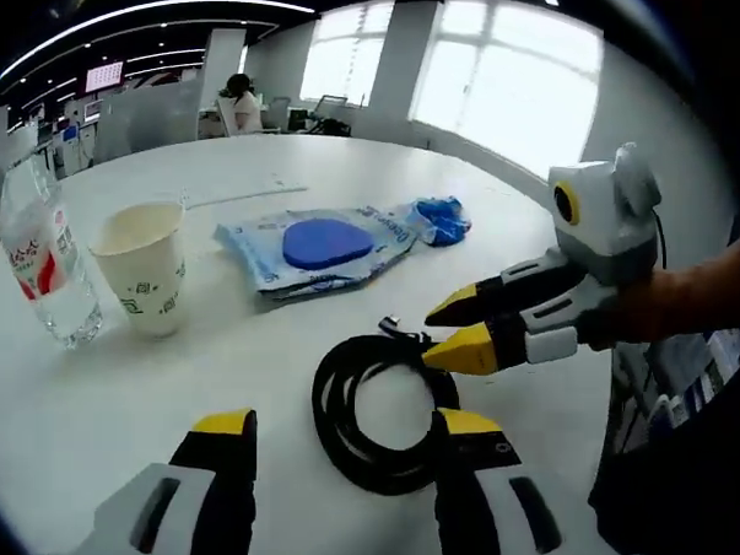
Give me the depth of the paper cup at (141, 268). [millimetres] Return JSON. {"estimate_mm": 117}
From where the camera sits, does the crumpled blue wrapper at (439, 219) lie nearer than the spot at (258, 313)? Return JSON. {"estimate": false}
closer to camera: the spot at (557, 264) or the spot at (412, 270)? Return JSON. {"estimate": "spot at (557, 264)"}
How far would I have to move to get from the paper cup at (141, 268) to the flat plastic package at (313, 249) in a straight line? [millimetres] Return JSON. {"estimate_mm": 168}
the spot at (518, 405) or the flat plastic package at (313, 249) nearer to camera
Return JSON. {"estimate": "spot at (518, 405)"}
how far the spot at (206, 397) from the spot at (258, 313)
[millimetres] Return JSON. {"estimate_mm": 82}
